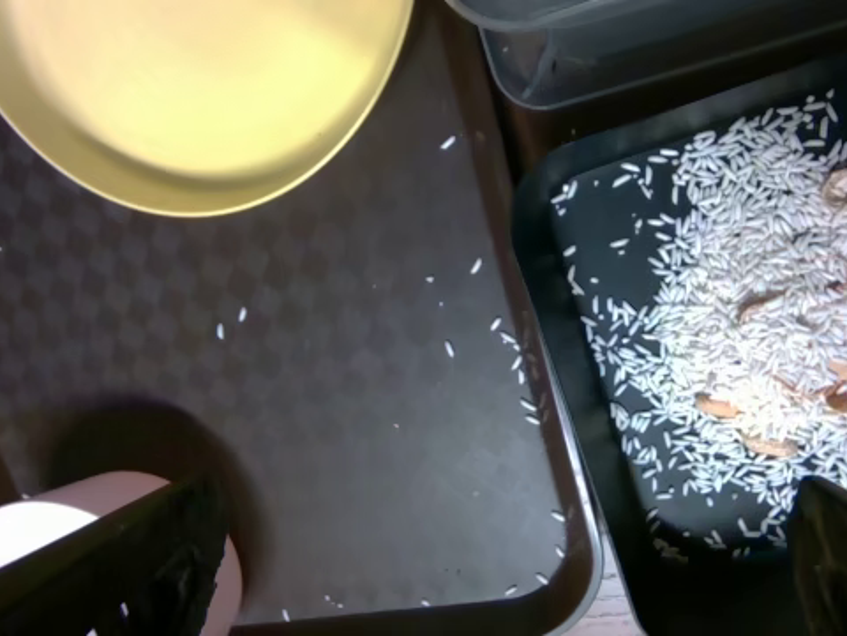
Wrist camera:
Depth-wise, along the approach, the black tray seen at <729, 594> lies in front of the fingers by 0.089 meters.
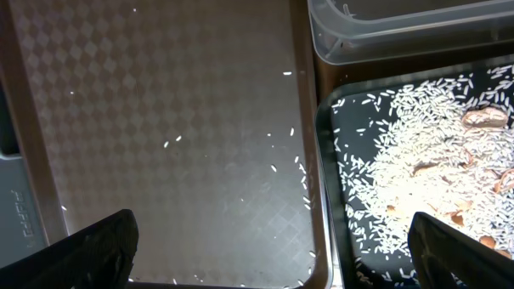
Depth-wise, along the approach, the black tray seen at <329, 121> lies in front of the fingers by 0.131 meters.
